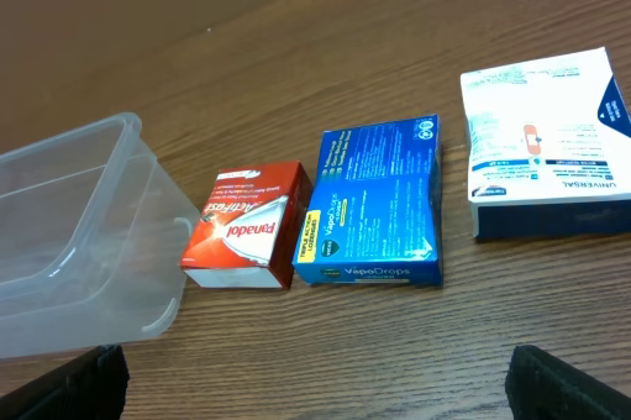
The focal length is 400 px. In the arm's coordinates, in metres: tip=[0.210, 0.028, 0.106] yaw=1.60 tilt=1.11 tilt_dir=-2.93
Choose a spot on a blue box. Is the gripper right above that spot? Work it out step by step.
Blue box: at (371, 229)
Going straight down, the gripper lands: below the picture
Offset right in the picture: about 0.002 m
Offset up in the picture: about 0.102 m
Picture right, in the arm's axes = (cos(yaw), sin(yaw)) = (cos(1.60), sin(1.60)) = (-0.029, 1.000)
Picture up, in the arm's axes = (-sin(yaw), cos(yaw)) = (-1.000, -0.029)
Move = offset right * picture right + offset up * picture up = 0.002 * (-0.029, 1.000) + 0.102 * (-1.000, -0.029) = (-0.102, -0.001) m
Target = tip + move = (0.210, 0.028) + (-0.102, -0.001) = (0.108, 0.027) m
Distance to move = sqrt((-0.102)^2 + (-0.001)^2) = 0.102 m
Lined up (within 0.02 m)? 0.102 >= 0.02, so no
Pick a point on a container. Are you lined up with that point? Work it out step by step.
Container: at (58, 221)
Going straight down, the gripper lands: below the picture
Offset right in the picture: about -0.290 m
Offset up in the picture: about 0.191 m
Picture right, in the arm's axes = (cos(yaw), sin(yaw)) = (cos(1.60), sin(1.60)) = (-0.029, 1.000)
Picture up, in the arm's axes = (-sin(yaw), cos(yaw)) = (-1.000, -0.029)
Move = offset right * picture right + offset up * picture up = -0.290 * (-0.029, 1.000) + 0.191 * (-1.000, -0.029) = (-0.183, -0.296) m
Target = tip + move = (0.210, 0.028) + (-0.183, -0.296) = (0.027, -0.268) m
Distance to move = sqrt((-0.183)^2 + (-0.296)^2) = 0.348 m
Lined up (within 0.02 m)? 0.348 >= 0.02, so no
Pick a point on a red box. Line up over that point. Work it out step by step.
Red box: at (245, 236)
Going straight down, the gripper lands: below the picture
Offset right in the picture: about -0.081 m
Offset up in the picture: about 0.118 m
Picture right, in the arm's axes = (cos(yaw), sin(yaw)) = (cos(1.60), sin(1.60)) = (-0.029, 1.000)
Picture up, in the arm's axes = (-sin(yaw), cos(yaw)) = (-1.000, -0.029)
Move = offset right * picture right + offset up * picture up = -0.081 * (-0.029, 1.000) + 0.118 * (-1.000, -0.029) = (-0.116, -0.084) m
Target = tip + move = (0.210, 0.028) + (-0.116, -0.084) = (0.094, -0.056) m
Distance to move = sqrt((-0.116)^2 + (-0.084)^2) = 0.143 m
Lined up to begin with (within 0.02 m)? 0.143 >= 0.02, so no
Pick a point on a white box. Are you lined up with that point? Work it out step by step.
White box: at (563, 180)
Going straight down, the gripper lands: below the picture
Offset right in the picture: about 0.097 m
Offset up in the picture: about 0.100 m
Picture right, in the arm's axes = (cos(yaw), sin(yaw)) = (cos(1.60), sin(1.60)) = (-0.029, 1.000)
Picture up, in the arm's axes = (-sin(yaw), cos(yaw)) = (-1.000, -0.029)
Move = offset right * picture right + offset up * picture up = 0.097 * (-0.029, 1.000) + 0.100 * (-1.000, -0.029) = (-0.103, 0.094) m
Target = tip + move = (0.210, 0.028) + (-0.103, 0.094) = (0.107, 0.122) m
Distance to move = sqrt((-0.103)^2 + 0.094^2) = 0.139 m
Lined up (within 0.02 m)? 0.139 >= 0.02, so no
